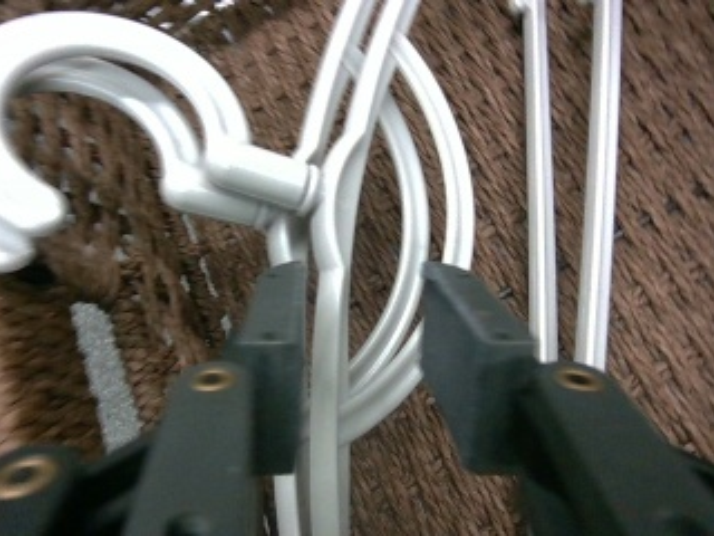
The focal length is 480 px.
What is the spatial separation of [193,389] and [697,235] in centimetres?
19.3

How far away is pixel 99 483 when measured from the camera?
59 millimetres

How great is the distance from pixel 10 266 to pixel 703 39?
0.835ft

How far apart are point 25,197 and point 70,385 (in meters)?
0.045

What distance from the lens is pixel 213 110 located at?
0.375 feet

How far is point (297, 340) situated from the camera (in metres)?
0.075

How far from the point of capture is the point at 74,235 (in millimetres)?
135

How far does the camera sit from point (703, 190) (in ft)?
0.621

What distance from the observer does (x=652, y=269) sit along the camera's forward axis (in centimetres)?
18.5

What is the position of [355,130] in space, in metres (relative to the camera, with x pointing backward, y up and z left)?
(-0.122, 0.035, 0.000)

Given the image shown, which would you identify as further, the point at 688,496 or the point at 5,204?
the point at 5,204

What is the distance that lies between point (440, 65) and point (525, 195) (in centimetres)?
7.0

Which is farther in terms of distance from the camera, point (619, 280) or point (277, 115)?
point (277, 115)

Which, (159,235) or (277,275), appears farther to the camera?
(159,235)

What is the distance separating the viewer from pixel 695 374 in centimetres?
17.5

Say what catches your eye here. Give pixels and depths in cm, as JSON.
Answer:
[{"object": "wicker basket", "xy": [701, 224], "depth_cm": 18.7}]

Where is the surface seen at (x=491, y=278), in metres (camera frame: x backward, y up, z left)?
(-0.193, -0.004, -0.052)

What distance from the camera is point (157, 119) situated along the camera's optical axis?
0.403 ft
